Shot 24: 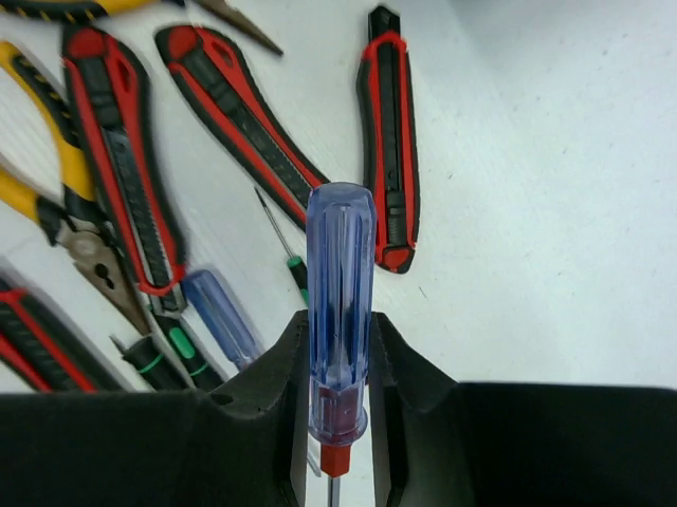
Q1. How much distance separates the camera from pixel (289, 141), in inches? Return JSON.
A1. {"result_in": 9.3}

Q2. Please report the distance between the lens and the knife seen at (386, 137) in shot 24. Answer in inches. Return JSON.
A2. {"result_in": 9.8}

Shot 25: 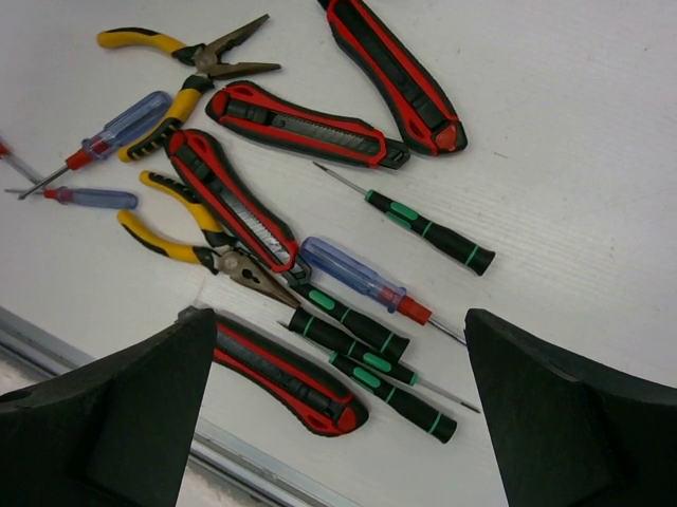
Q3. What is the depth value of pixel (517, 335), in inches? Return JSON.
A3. {"result_in": 4.5}

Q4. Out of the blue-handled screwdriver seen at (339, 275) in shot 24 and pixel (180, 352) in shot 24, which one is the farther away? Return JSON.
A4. {"result": "pixel (180, 352) in shot 24"}

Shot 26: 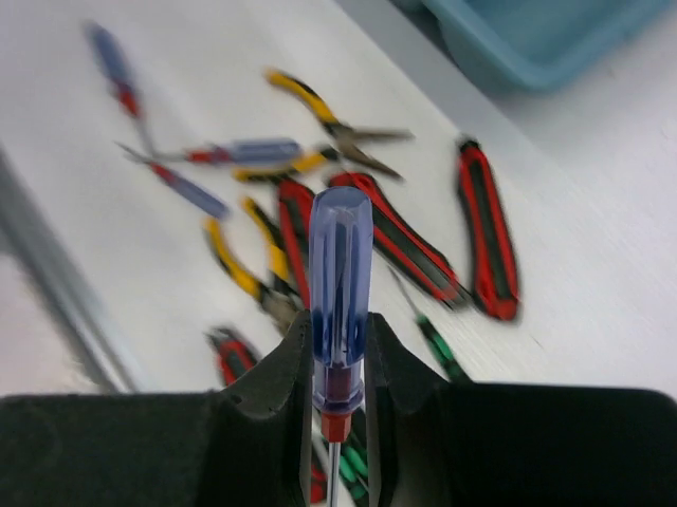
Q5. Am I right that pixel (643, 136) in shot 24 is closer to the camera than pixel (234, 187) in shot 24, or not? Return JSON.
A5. {"result": false}

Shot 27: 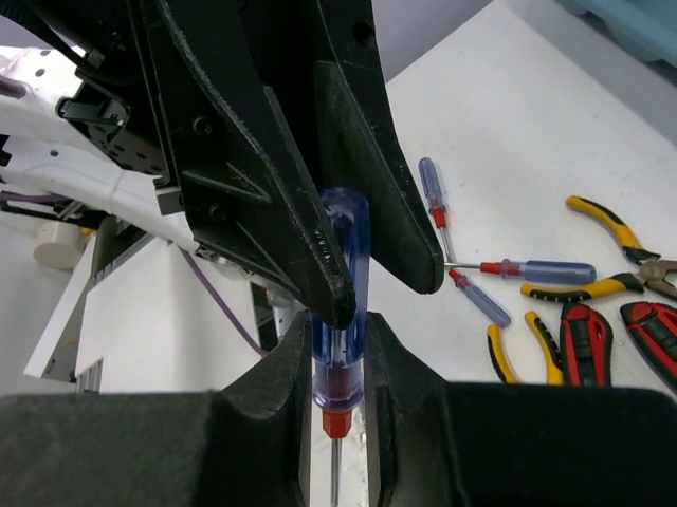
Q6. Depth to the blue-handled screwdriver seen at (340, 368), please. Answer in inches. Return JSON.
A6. {"result_in": 5.5}

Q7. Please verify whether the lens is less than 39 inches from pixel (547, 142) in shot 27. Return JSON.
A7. {"result": true}

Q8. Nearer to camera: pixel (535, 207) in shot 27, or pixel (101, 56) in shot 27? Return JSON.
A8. {"result": "pixel (101, 56) in shot 27"}

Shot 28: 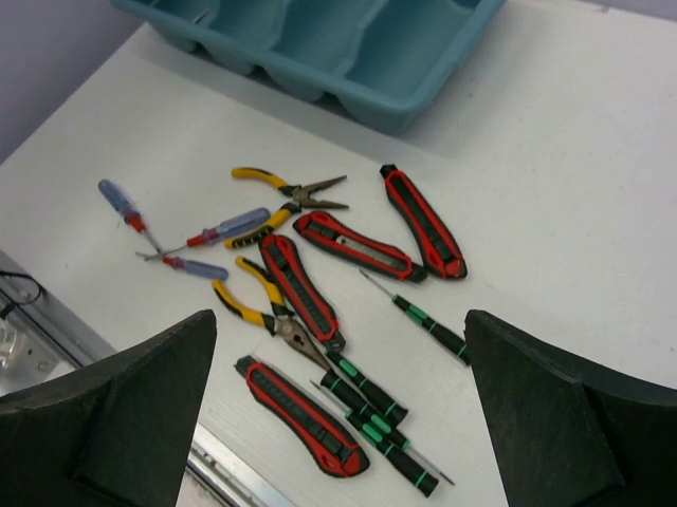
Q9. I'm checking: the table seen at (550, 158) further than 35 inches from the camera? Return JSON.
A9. {"result": false}

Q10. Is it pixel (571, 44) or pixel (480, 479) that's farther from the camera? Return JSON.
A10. {"result": "pixel (571, 44)"}

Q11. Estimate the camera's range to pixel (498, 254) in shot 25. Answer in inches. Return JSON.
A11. {"result_in": 11.2}

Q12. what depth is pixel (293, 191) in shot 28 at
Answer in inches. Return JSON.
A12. {"result_in": 19.3}

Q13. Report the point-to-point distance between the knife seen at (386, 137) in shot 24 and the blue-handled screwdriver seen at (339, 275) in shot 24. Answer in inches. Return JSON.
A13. {"result_in": 5.9}

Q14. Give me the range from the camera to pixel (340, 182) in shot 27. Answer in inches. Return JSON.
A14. {"result_in": 5.6}

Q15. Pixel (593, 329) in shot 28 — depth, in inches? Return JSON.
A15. {"result_in": 15.0}

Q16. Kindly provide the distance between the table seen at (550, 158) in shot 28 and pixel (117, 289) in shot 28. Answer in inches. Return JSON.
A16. {"result_in": 20.6}

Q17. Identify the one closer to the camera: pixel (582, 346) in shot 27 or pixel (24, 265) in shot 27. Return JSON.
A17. {"result": "pixel (582, 346) in shot 27"}

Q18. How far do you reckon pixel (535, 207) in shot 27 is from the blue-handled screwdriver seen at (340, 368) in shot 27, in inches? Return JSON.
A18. {"result_in": 14.4}

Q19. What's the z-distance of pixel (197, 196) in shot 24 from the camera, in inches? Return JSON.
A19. {"result_in": 9.6}

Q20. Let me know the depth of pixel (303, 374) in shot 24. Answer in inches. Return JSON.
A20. {"result_in": 3.5}

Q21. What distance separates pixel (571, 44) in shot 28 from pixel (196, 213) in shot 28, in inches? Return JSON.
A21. {"result_in": 20.4}

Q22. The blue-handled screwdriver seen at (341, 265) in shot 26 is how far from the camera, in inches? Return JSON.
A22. {"result_in": 5.1}

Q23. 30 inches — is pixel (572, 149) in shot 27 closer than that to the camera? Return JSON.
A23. {"result": true}

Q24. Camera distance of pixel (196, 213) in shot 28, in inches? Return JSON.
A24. {"result_in": 20.3}

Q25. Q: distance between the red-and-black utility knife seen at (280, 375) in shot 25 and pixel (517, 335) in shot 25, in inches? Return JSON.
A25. {"result_in": 8.5}

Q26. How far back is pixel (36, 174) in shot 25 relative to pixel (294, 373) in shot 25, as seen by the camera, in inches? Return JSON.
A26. {"result_in": 2.6}

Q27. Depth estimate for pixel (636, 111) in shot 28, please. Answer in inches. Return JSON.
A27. {"result_in": 18.3}

